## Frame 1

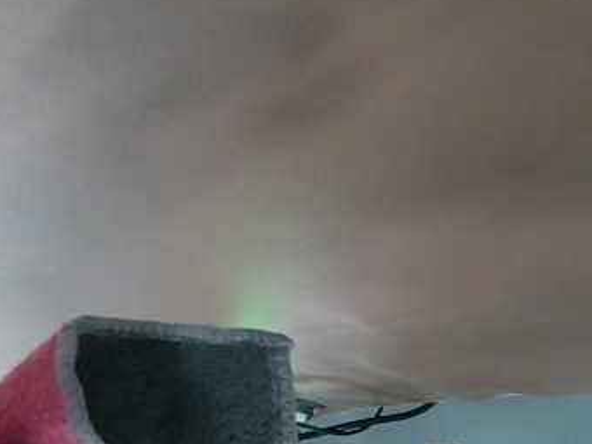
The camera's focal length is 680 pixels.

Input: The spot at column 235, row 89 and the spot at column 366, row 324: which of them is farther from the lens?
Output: As for the spot at column 235, row 89 and the spot at column 366, row 324, the farther away is the spot at column 366, row 324.
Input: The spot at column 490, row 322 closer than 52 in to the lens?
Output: Yes
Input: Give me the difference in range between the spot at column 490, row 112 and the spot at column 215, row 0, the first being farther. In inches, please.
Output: The spot at column 490, row 112 is farther from the camera than the spot at column 215, row 0 by 2.2 in.
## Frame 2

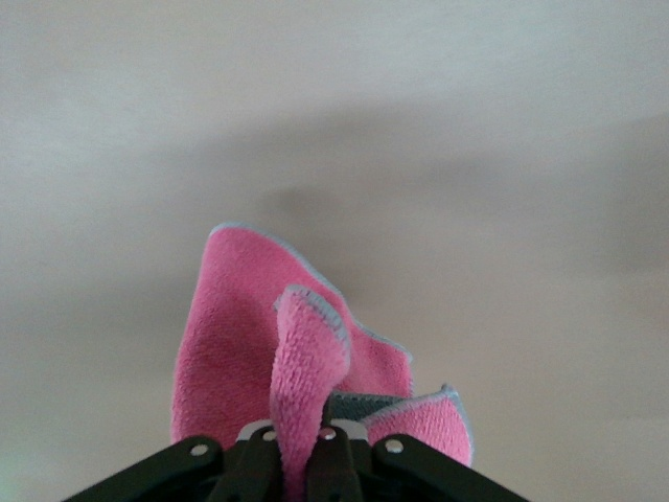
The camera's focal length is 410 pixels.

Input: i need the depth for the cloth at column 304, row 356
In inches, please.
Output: The estimated depth of the cloth at column 304, row 356 from the camera is 4.8 in.
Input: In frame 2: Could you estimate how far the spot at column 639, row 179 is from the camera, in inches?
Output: The distance between the lens and the spot at column 639, row 179 is 14.2 in.
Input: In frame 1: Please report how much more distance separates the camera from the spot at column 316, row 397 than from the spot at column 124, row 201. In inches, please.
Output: The range offset of the spot at column 316, row 397 beyond the spot at column 124, row 201 is 22.4 in.
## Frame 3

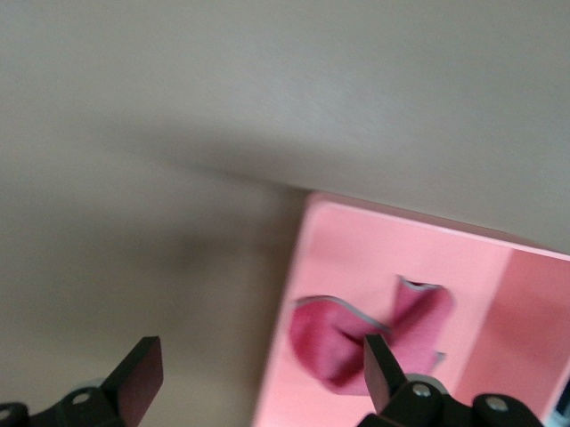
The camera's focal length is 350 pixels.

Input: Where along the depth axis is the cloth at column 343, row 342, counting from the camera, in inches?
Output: From the lens, the cloth at column 343, row 342 is about 13.6 in away.
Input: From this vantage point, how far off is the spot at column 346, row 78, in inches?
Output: Along the camera's viewing axis, the spot at column 346, row 78 is 12.6 in out.
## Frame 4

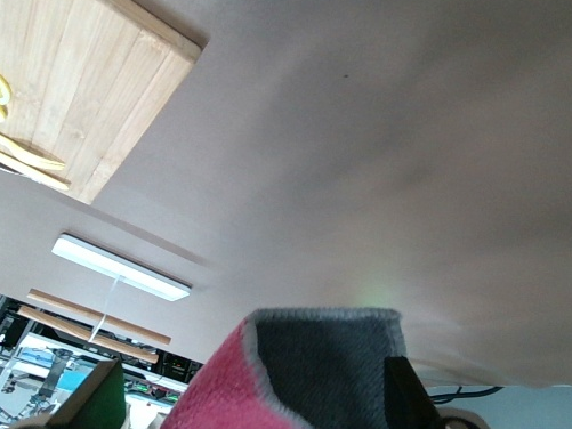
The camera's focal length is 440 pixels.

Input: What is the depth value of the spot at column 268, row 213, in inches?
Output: From the lens, the spot at column 268, row 213 is about 20.1 in away.
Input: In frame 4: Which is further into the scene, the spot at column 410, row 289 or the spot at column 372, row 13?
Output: Between the spot at column 372, row 13 and the spot at column 410, row 289, the one that lies farther from the camera is the spot at column 410, row 289.
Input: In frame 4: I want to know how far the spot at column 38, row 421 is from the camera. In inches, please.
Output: The spot at column 38, row 421 has a depth from the camera of 4.6 in.
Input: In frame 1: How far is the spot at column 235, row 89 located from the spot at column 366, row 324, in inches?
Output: In the real scene, the spot at column 235, row 89 and the spot at column 366, row 324 are separated by 15.7 in, point to point.
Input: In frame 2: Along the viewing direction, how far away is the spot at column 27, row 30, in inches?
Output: The spot at column 27, row 30 sits 15.1 in from the camera.
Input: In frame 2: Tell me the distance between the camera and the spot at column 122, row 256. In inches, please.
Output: The spot at column 122, row 256 lies at roughly 18.3 in from the camera.
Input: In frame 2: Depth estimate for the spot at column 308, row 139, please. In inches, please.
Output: The spot at column 308, row 139 is at a depth of 15.3 in.
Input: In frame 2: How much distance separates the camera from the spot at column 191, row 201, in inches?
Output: In camera coordinates, the spot at column 191, row 201 has a depth of 16.8 in.
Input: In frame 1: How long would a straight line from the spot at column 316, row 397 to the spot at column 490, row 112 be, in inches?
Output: As the crow flies, the spot at column 316, row 397 to the spot at column 490, row 112 is 31.1 in.
